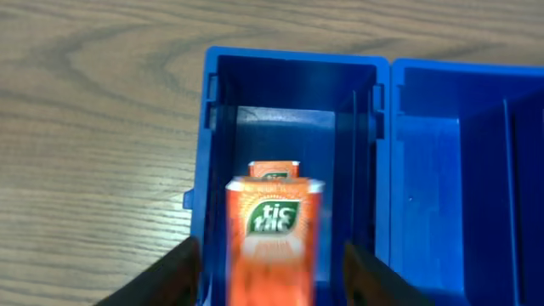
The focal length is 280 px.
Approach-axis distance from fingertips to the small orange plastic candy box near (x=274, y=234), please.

1.5 centimeters

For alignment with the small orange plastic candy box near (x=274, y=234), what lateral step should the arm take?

0.2 centimeters right

